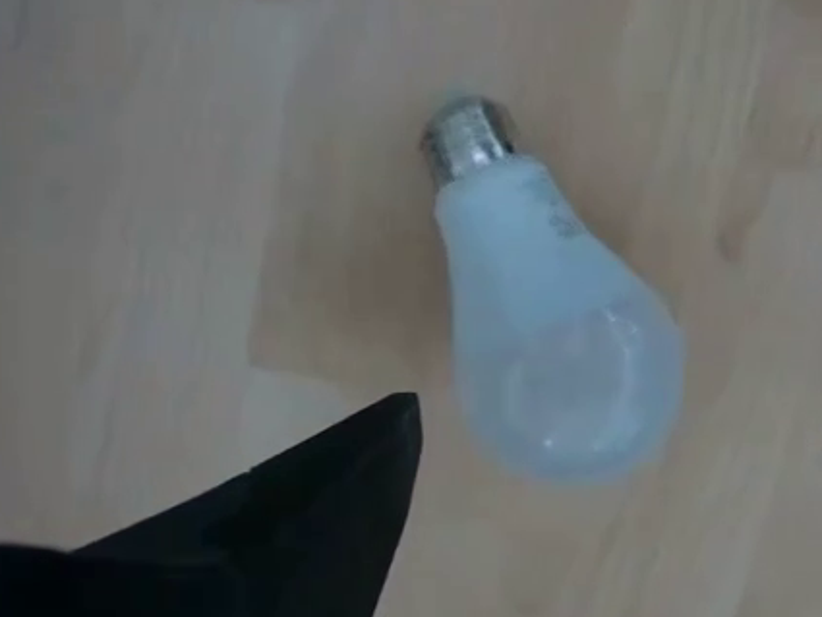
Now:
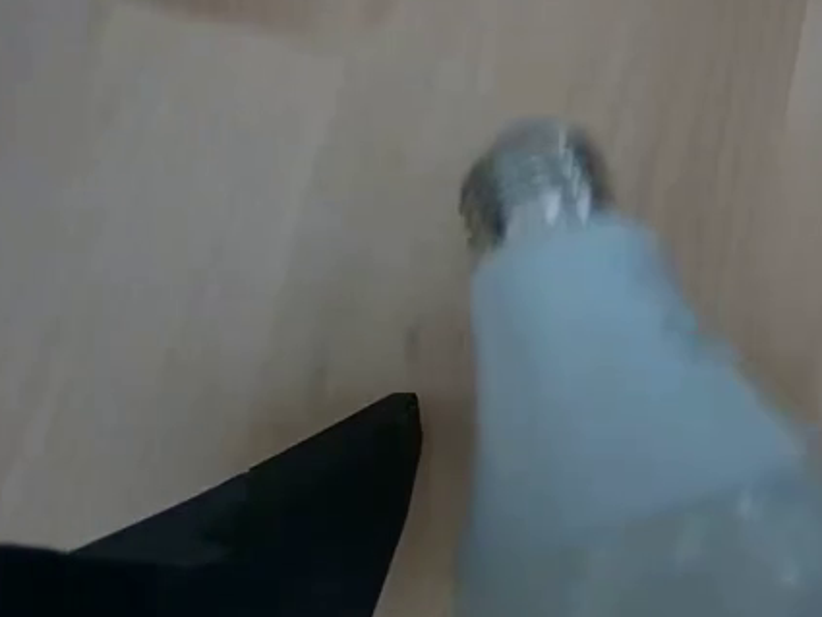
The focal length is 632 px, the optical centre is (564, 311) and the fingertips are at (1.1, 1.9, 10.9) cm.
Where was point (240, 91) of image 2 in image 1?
[230, 46]
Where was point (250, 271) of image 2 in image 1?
[259, 181]
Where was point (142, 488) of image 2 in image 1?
[215, 342]
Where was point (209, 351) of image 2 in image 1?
[242, 238]
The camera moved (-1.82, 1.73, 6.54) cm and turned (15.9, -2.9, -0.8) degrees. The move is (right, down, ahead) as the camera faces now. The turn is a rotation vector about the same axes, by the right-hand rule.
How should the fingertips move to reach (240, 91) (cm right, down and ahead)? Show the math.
Match in image 1: (230, 46)
Lens distortion: small
Without the rotation = (230, 46) rotated by (-15.9, 2.9, 0.8) degrees = (294, 235)
Parallax in y = 235 - 91 = 144 px
Pixels from centre = 235 - 311 = -76 px
Depth = (focal length * move down - pixels from centre * move ahead) / parallax = (632 * 1.73 - (-76) * 6.54) / 144 = (1093.36 - (-497.04)) / 144 = 1590.4 / 144 = 11.0 cm
Right of the camera = (x - centre x) * depth / focal length = (240 - 564) * 11.0 / 632 = -5.6 cm
Down from the camera = (y - centre y) * depth / focal length = (91 - 311) * 11.0 / 632 = -3.8 cm
From the fingertips = (right, down, depth) - fingertips = (-5.6, -3.8, 11.0) - (1.1, 1.9, 10.9) = (-6.7, -5.7, 0.1) cm
Between the fingers? no
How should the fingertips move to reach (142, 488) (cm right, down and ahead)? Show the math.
Match in image 1: (215, 342)
Lens distortion: small
Without the rotation = (215, 342) rotated by (-15.9, 2.9, 0.8) degrees = (237, 517)
Parallax in x = 237 - 142 = 95 px
Pixels from centre = 237 - 564 = -327 px
Depth = (focal length * move right - pixels from centre * move ahead) / parallax = (632 * (-1.82) - (-327) * 6.54) / 95 = (-1150.24 - (-2138.58)) / 95 = 988.34 / 95 = 10.4 cm
Right of the camera = (x - centre x) * depth / focal length = (142 - 564) * 10.4 / 632 = -6.9 cm
Down from the camera = (y - centre y) * depth / focal length = (488 - 311) * 10.4 / 632 = 2.9 cm
From the fingertips = (right, down, depth) - fingertips = (-6.9, 2.9, 10.4) - (1.1, 1.9, 10.9) = (-8.0, 1.0, -0.5) cm
Between the fingers? no
